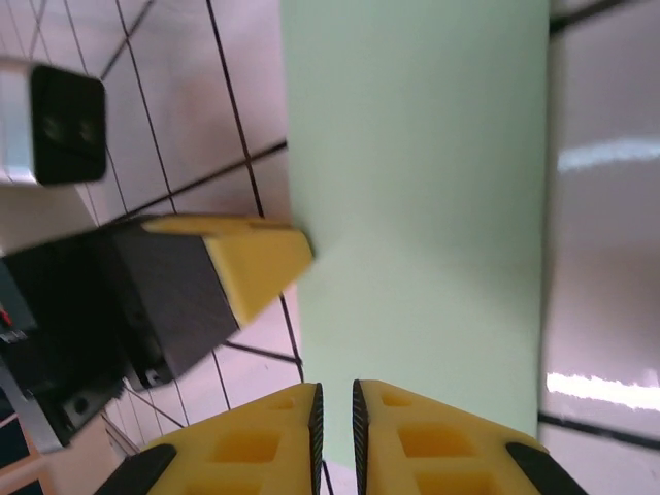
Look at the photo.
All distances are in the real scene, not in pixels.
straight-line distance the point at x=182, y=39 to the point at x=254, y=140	7.5 centimeters.
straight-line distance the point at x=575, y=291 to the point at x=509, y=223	2.3 centimeters.
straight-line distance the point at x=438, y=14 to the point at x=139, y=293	13.0 centimeters.
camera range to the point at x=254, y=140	18.3 centimeters.
